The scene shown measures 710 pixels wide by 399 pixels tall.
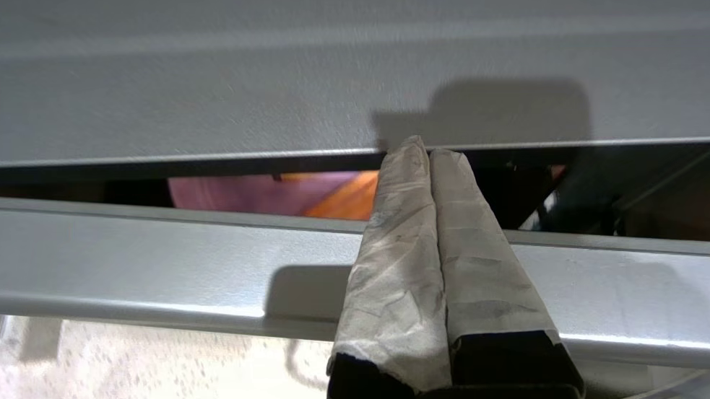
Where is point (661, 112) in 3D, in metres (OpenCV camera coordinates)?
(0.091, -0.026, 0.133)

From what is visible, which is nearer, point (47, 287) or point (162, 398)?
point (47, 287)

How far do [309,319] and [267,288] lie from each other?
0.045ft

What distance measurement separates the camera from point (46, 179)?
0.15m

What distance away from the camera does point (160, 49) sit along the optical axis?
15.0 centimetres

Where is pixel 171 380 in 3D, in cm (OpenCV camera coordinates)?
(-15.0, 14.9, 40.3)

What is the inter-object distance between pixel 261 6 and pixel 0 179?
0.310ft

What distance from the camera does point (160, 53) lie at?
0.15m

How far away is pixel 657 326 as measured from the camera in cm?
11.7

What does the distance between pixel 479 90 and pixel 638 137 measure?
1.86 inches

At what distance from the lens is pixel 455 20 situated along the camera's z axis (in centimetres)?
14.8

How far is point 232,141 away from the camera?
0.455 feet

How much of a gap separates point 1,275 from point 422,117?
0.402ft

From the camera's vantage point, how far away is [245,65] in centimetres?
14.6

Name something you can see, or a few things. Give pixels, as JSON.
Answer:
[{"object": "orange fry", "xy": [351, 200]}]

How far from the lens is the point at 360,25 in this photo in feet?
0.49

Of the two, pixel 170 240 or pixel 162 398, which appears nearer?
pixel 170 240

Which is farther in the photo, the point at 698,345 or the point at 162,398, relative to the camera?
the point at 162,398
